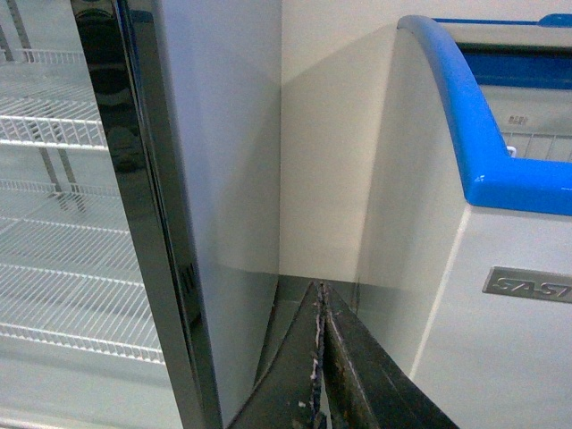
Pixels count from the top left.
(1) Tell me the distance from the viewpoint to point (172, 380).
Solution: Its depth is about 425 mm.
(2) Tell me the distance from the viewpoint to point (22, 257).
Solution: Its depth is about 724 mm.
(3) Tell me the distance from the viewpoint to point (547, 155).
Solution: Its depth is about 690 mm.
